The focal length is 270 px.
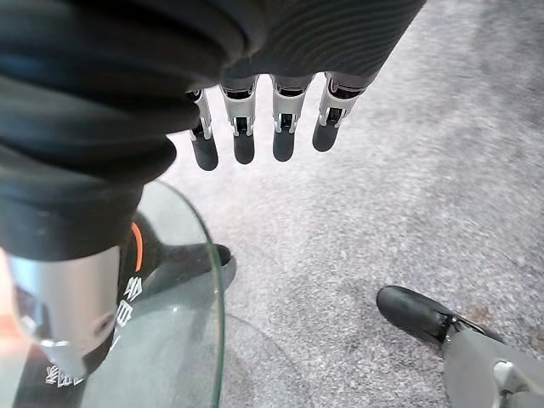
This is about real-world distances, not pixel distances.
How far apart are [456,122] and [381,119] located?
15.0 cm

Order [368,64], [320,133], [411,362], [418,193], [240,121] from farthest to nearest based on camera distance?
[418,193]
[411,362]
[320,133]
[240,121]
[368,64]

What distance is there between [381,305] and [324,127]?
1.463 ft

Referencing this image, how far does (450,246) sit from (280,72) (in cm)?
53.7

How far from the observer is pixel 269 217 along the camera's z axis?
67.9cm

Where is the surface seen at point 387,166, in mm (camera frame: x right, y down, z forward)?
(279, -118, 598)

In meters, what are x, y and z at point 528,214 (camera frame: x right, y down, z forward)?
(0.465, -0.009, 0.469)

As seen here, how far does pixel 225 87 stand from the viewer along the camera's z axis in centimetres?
12.3

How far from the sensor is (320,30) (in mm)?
78

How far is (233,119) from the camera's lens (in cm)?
15.2

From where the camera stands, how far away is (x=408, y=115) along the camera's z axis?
0.617 meters

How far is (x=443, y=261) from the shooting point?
50.0cm

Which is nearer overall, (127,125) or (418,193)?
(127,125)

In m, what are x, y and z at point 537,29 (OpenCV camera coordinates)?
(0.599, -0.415, 0.561)

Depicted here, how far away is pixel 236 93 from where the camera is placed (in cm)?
12.9

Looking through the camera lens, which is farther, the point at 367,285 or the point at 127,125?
the point at 367,285

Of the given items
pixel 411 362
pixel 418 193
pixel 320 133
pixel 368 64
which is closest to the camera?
pixel 368 64

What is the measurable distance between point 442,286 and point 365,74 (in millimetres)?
504

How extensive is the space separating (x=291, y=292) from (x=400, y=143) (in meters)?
0.414

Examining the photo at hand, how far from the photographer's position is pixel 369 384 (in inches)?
19.21

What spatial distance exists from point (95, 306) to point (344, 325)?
1.791ft

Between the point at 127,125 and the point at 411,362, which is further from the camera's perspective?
the point at 411,362

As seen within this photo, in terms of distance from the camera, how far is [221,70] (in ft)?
0.215
